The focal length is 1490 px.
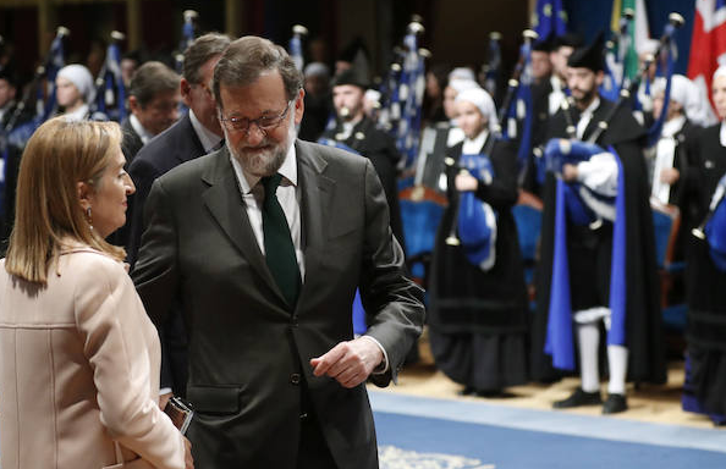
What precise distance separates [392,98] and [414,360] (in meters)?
1.95

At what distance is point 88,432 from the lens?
2657 millimetres

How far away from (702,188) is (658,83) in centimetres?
179

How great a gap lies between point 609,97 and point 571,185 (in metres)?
1.31

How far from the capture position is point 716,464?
249 inches

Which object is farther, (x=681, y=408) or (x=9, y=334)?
(x=681, y=408)

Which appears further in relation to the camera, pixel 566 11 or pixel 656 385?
pixel 566 11

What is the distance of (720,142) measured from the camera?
7.20 meters

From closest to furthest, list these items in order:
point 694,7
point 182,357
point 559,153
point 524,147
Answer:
1. point 182,357
2. point 559,153
3. point 524,147
4. point 694,7

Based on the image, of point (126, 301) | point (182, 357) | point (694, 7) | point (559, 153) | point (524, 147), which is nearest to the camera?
point (126, 301)

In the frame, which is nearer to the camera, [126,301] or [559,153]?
[126,301]

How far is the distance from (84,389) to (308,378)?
0.51m

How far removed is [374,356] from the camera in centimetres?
287

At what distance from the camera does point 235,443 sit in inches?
119

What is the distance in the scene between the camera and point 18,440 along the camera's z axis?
8.81 feet

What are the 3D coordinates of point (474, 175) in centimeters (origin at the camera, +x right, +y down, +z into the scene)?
(58, -31, 783)

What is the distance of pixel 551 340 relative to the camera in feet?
25.6

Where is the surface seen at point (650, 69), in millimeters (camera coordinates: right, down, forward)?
(1620, -932, 8518)

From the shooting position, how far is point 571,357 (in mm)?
7767

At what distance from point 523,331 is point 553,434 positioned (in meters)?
1.15

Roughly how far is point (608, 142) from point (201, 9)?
390 inches

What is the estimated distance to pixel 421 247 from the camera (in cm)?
898

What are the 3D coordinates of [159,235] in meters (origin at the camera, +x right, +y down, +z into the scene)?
(-0.42, 0.00, 3.07)
